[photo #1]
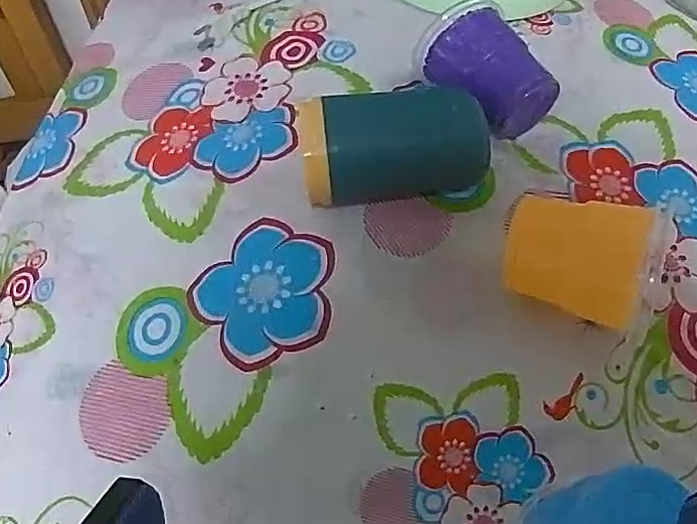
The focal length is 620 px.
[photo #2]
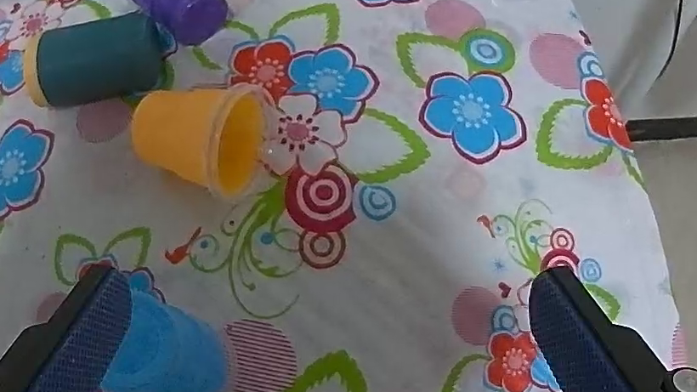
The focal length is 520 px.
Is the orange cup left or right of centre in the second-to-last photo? Right.
